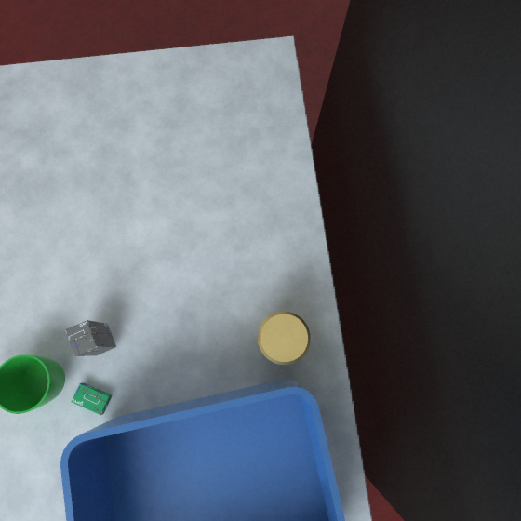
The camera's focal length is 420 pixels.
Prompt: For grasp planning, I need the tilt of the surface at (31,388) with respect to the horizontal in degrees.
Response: 0

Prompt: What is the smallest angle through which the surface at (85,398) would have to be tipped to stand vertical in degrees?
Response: 90

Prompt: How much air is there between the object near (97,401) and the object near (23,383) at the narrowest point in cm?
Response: 2.3

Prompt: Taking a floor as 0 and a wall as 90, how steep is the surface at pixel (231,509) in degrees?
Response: 0

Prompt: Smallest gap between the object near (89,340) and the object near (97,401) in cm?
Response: 4.6

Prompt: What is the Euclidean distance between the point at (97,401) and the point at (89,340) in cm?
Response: 11.8

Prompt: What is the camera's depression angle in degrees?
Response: 78

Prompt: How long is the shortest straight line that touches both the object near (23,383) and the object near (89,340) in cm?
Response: 5.0

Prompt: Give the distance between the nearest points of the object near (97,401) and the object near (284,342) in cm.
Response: 24.6

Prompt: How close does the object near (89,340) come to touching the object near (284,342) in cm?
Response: 23.1

